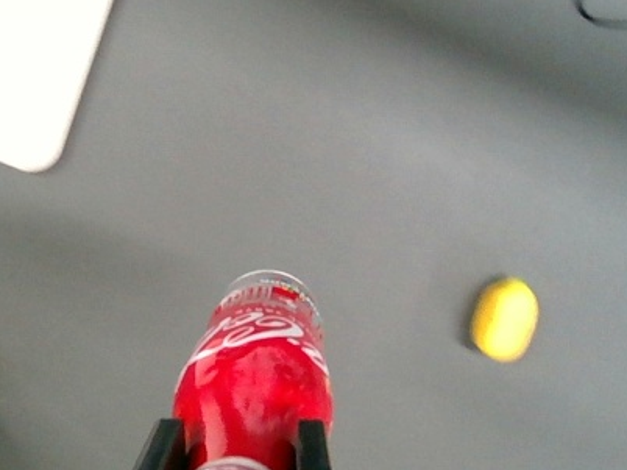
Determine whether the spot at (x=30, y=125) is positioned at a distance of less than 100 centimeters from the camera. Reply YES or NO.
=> YES
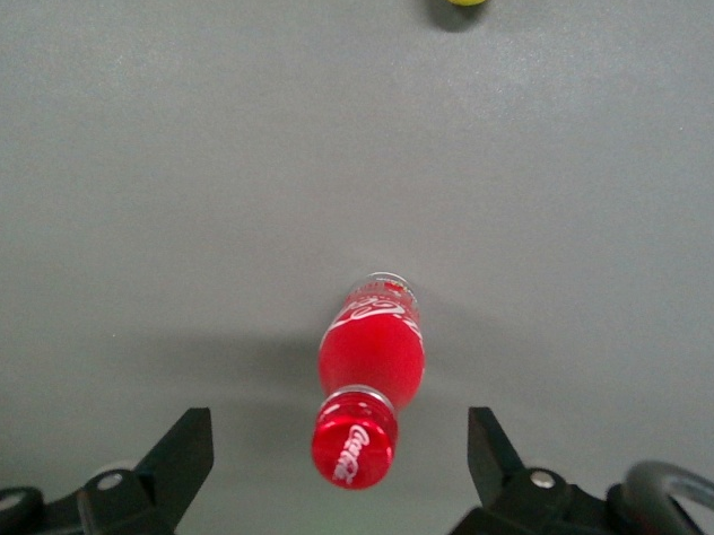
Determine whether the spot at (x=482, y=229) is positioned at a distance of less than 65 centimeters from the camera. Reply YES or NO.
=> YES
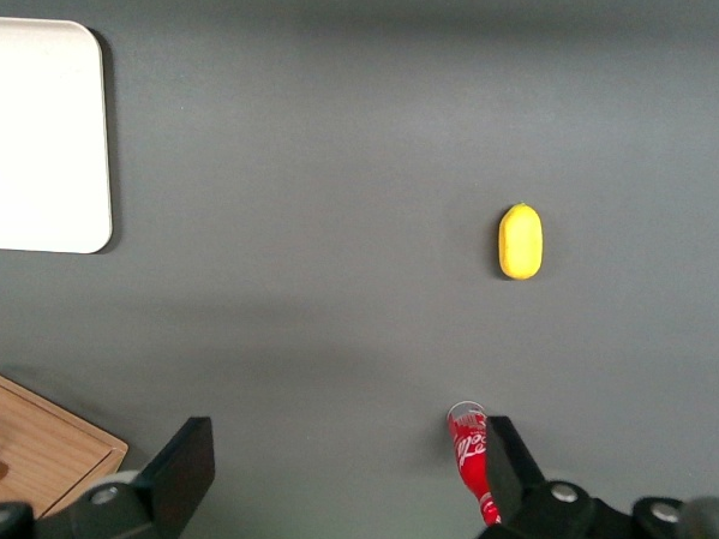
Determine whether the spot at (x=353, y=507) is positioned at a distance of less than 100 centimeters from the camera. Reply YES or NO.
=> YES
